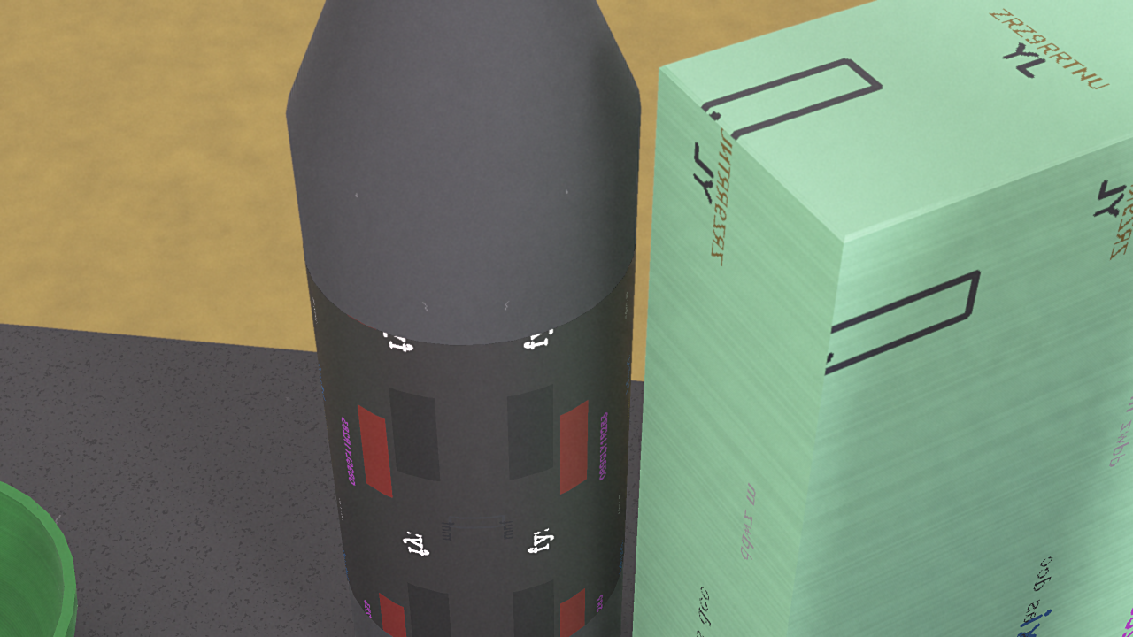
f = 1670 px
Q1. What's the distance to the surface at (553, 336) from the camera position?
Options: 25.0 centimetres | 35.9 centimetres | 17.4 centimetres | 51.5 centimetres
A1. 35.9 centimetres

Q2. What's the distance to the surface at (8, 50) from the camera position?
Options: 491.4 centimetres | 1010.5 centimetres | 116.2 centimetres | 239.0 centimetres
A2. 239.0 centimetres

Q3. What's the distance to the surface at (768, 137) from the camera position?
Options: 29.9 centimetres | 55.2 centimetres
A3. 29.9 centimetres

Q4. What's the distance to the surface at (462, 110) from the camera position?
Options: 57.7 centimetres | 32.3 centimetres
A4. 32.3 centimetres

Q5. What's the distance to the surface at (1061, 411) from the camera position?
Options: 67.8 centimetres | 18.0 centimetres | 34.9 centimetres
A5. 34.9 centimetres

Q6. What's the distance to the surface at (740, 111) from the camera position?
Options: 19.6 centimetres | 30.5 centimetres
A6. 30.5 centimetres

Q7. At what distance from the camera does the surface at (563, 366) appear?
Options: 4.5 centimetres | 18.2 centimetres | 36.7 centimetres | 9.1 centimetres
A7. 36.7 centimetres

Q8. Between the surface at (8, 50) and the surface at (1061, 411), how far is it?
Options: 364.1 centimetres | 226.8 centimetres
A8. 226.8 centimetres

